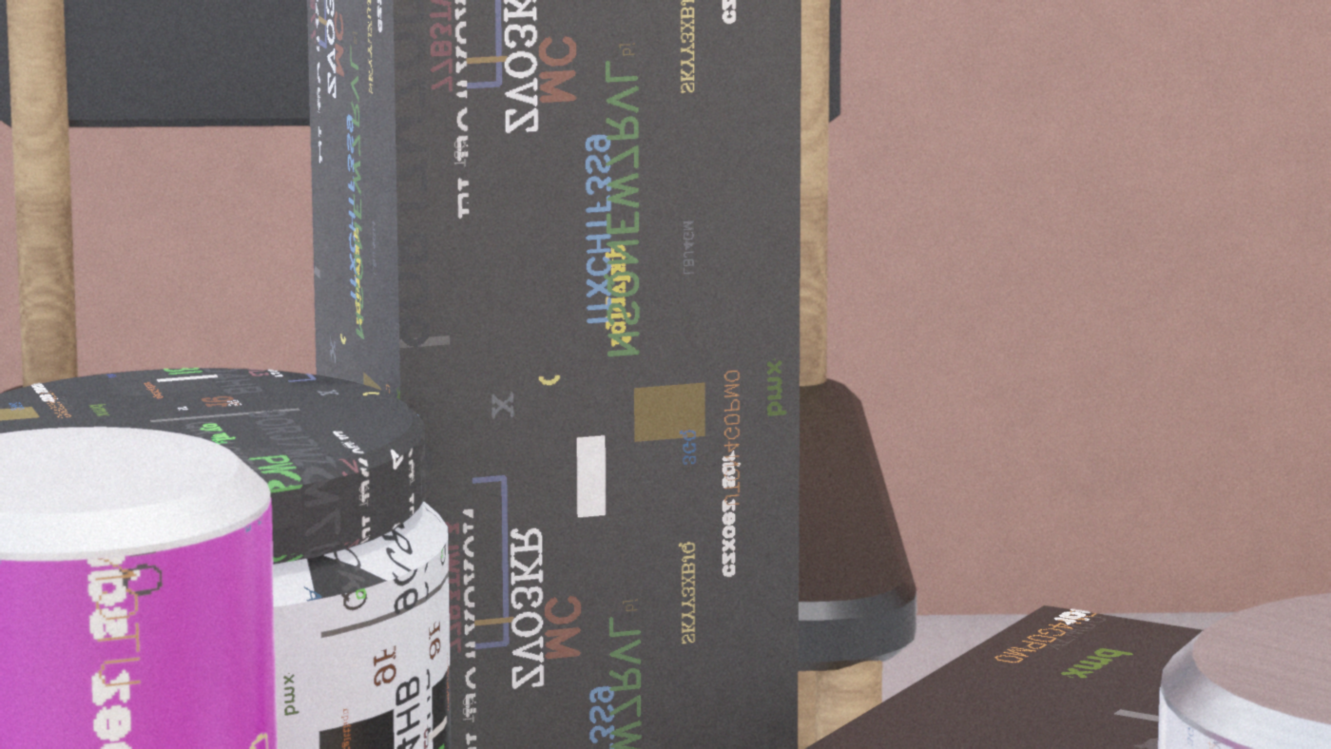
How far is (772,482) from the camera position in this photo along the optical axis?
716 millimetres

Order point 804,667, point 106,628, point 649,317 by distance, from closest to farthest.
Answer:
point 106,628
point 649,317
point 804,667

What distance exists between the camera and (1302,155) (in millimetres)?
3146

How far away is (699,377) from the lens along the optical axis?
70.7cm

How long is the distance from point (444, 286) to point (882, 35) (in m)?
2.449

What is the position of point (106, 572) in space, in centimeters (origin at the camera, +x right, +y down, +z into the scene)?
(-7.1, 2.5, 51.0)

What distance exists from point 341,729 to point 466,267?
9.1 cm

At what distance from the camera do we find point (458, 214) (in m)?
0.687

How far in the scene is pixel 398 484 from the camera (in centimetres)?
64.9

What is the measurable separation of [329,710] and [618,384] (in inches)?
3.70

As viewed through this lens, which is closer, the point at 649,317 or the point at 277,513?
the point at 277,513

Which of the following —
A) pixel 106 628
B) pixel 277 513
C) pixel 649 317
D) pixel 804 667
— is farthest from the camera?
pixel 804 667

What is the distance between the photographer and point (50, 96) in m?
1.992

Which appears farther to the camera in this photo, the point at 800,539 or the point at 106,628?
the point at 800,539

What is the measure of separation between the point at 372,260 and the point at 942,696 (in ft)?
0.416

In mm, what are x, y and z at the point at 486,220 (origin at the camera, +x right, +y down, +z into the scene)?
(-31, -26, 688)

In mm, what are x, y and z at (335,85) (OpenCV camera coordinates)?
(-59, -52, 721)

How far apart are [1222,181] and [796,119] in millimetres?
2484

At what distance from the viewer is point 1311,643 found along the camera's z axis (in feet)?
1.761

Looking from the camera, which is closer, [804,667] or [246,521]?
[246,521]

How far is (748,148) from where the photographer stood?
2.298 ft

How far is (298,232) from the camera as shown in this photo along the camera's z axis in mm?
3142

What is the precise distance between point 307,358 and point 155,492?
265.3 centimetres
